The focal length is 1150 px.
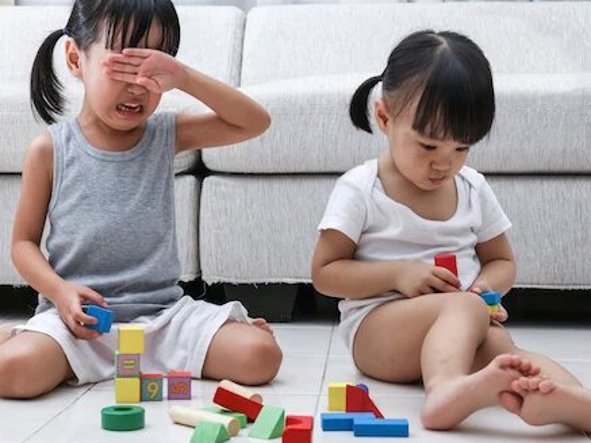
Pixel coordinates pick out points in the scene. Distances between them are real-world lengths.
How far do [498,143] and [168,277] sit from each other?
2.17 feet

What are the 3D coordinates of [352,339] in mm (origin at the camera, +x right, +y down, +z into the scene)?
(79, 165, 1599)

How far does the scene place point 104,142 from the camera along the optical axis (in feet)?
5.42

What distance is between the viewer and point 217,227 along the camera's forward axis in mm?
2043

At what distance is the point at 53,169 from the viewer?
163cm

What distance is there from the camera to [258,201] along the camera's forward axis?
203 cm

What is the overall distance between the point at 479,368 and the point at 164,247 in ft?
1.57

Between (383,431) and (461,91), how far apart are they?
1.52ft

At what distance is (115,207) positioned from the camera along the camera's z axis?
5.33 ft

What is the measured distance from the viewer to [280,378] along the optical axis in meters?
1.59

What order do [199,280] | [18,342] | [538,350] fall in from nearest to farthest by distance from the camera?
[18,342] → [538,350] → [199,280]

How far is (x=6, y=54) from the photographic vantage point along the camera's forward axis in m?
2.62

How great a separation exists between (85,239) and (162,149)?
18 cm

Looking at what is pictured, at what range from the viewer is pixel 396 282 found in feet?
4.98

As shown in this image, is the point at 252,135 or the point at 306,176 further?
the point at 306,176

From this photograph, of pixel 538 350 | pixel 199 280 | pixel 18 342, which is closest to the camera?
pixel 18 342

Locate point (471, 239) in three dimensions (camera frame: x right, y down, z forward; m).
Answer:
(0.25, 0.03, 1.60)

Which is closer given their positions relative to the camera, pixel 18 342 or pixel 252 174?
pixel 18 342

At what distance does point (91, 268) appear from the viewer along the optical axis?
5.31 ft

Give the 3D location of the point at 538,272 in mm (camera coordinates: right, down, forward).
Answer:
(426, 89, 2014)

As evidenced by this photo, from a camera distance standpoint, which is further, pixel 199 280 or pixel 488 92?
pixel 199 280

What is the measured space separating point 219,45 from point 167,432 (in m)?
1.53

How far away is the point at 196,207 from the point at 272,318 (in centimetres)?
25
